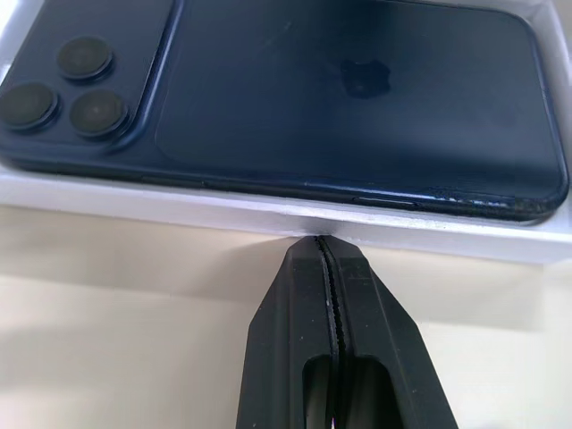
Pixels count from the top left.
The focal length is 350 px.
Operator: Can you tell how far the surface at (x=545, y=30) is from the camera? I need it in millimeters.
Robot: 111
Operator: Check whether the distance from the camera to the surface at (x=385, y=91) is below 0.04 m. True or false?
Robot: false
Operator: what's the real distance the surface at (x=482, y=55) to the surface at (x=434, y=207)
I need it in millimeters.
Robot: 53
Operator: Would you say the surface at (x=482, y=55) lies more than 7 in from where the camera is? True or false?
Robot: false
